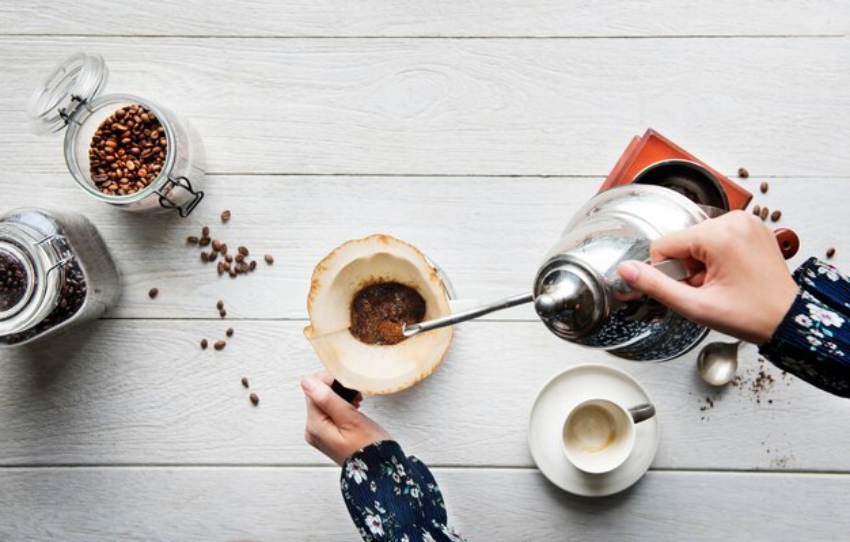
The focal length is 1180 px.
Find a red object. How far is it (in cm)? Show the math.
Location: (663, 152)
Endpoints: (622, 155), (751, 194)
Apparent size = √((751 − 622)² + (194 − 155)²) = 135 px
Real size ≈ 12.5 cm
Distance = focal length × real size / apparent size = 1180 × 12.5 / 135 = 109.3 cm
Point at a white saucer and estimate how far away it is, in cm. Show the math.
Location: (557, 413)
Endpoints: (572, 367), (606, 495)
Apparent size = √((606 − 572)² + (495 − 367)²) = 132 px
Real size ≈ 12.6 cm
Distance = focal length × real size / apparent size = 1180 × 12.6 / 132 = 112.6 cm
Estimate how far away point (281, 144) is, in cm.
116.2
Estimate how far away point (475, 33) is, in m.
1.16
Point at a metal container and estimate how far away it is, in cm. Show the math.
Location: (599, 285)
Endpoints: (604, 348), (630, 185)
Apparent size = √((630 − 604)² + (348 − 185)²) = 165 px
Real size ≈ 12.8 cm
Distance = focal length × real size / apparent size = 1180 × 12.8 / 165 = 91.5 cm
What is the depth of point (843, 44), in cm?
114.4
